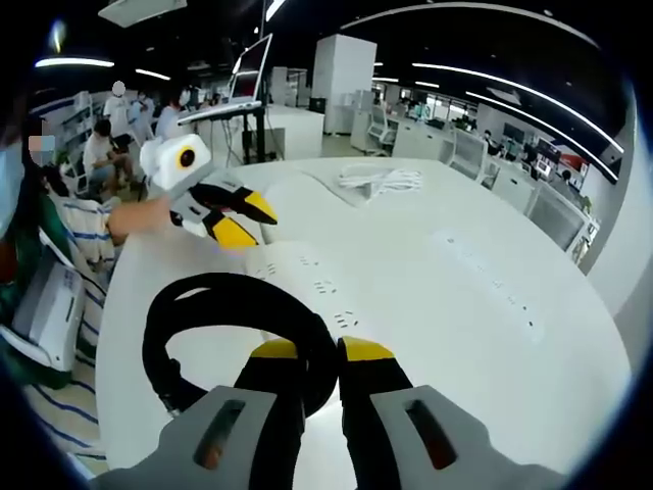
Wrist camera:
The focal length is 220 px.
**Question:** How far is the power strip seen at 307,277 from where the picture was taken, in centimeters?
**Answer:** 24.1

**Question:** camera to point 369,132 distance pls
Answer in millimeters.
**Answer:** 3120

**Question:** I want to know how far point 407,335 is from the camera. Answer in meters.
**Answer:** 0.225

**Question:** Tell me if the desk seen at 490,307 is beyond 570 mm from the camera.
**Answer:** no

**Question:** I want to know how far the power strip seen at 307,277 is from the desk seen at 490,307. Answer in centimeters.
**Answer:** 28.7

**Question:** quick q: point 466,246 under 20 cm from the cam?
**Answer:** no

